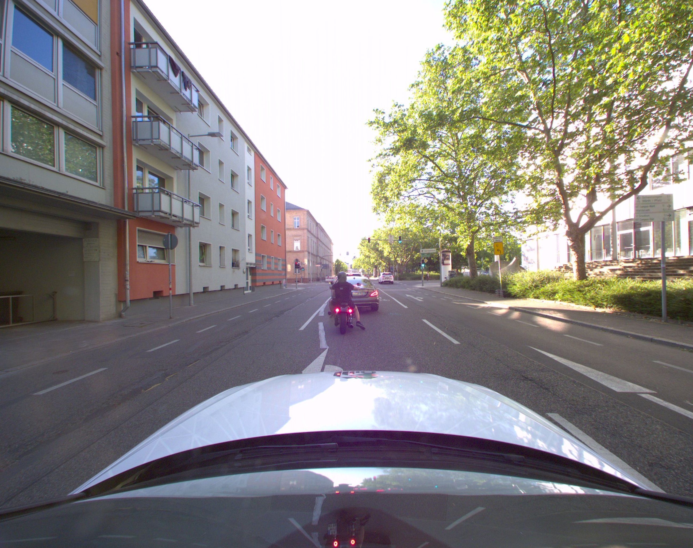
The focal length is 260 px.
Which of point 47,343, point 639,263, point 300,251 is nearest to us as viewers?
point 47,343

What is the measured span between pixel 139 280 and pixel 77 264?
1790 millimetres

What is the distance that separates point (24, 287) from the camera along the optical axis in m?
9.09

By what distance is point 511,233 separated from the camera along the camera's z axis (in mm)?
23511

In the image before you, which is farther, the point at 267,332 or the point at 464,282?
the point at 464,282

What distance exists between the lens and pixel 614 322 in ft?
24.6

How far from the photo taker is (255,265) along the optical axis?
21.4m

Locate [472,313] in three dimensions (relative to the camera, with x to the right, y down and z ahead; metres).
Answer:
(4.60, 1.53, 9.88)

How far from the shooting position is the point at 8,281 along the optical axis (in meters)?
9.09

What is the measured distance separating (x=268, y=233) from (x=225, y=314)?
52.4ft

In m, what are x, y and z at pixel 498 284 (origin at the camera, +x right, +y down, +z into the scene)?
(8.81, 0.72, 15.52)

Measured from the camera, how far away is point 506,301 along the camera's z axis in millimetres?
12672

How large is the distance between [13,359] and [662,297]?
15.6m

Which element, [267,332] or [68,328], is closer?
[267,332]

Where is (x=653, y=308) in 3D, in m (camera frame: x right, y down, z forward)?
(8.93, 1.07, 7.68)

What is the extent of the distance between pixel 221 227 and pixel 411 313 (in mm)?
13392

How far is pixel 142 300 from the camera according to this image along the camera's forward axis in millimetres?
10614

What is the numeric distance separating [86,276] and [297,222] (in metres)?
41.3

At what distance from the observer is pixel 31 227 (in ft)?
24.4

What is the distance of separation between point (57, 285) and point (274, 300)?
9.52m

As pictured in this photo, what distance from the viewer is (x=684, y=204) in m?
17.0

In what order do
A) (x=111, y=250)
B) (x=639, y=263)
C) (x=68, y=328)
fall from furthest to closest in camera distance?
(x=639, y=263), (x=111, y=250), (x=68, y=328)

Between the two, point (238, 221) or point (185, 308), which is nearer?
point (185, 308)
